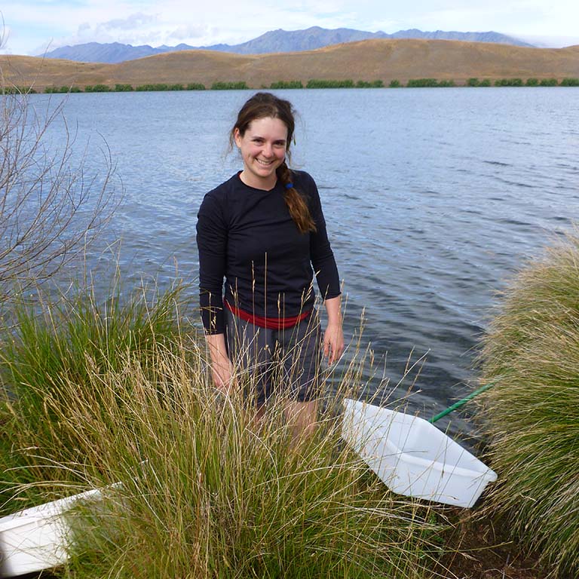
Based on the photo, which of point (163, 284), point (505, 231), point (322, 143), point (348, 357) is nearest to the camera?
point (348, 357)

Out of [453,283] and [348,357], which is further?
[453,283]

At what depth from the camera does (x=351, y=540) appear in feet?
7.38

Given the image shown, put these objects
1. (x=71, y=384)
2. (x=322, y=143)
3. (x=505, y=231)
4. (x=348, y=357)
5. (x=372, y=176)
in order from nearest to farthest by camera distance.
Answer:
(x=71, y=384)
(x=348, y=357)
(x=505, y=231)
(x=372, y=176)
(x=322, y=143)

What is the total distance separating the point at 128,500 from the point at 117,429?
1.63ft

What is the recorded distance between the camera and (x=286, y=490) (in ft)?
7.19

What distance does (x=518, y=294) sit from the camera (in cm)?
523

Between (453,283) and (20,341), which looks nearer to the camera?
(20,341)

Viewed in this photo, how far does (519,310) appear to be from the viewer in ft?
16.5

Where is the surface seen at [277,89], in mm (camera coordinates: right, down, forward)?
(-1311, -21095, 63812)

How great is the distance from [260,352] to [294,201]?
0.74 metres

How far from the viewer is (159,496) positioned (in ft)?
6.87

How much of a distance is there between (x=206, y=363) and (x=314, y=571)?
874 mm

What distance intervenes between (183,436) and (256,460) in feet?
0.92

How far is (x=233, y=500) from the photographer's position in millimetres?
2062

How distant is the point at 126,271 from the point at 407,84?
76.4 meters

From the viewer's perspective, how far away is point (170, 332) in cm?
396

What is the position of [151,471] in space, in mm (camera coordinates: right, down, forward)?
(-491, 650, 2162)

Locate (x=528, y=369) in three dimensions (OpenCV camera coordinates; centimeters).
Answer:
(136, 45, 345)

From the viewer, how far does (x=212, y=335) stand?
293 centimetres

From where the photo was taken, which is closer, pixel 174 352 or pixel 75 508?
pixel 75 508

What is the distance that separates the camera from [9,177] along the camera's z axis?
3.59m

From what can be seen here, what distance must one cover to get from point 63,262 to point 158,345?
1.08m
